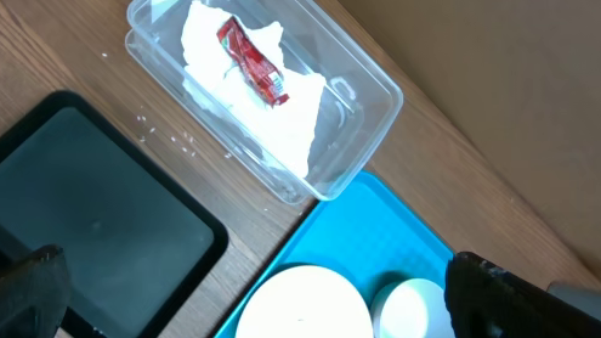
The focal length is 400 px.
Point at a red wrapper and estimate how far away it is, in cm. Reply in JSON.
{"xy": [260, 71], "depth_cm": 53.0}
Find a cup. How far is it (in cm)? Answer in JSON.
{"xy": [410, 316], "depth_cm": 55.8}
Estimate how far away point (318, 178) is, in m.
0.554
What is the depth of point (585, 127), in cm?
49.3
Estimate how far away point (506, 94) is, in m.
0.543
